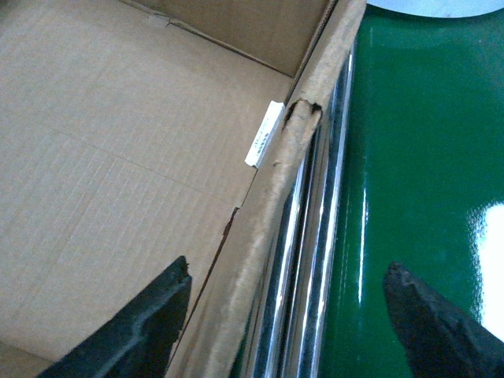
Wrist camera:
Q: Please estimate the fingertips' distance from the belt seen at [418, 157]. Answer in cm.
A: 29.1 centimetres.
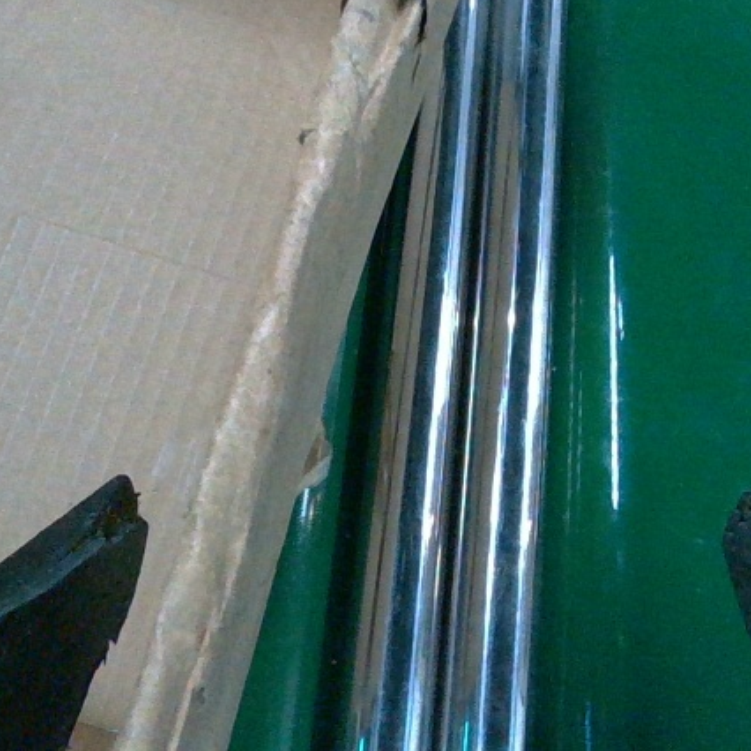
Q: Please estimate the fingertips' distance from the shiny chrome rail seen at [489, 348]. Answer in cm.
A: 18.9 centimetres.
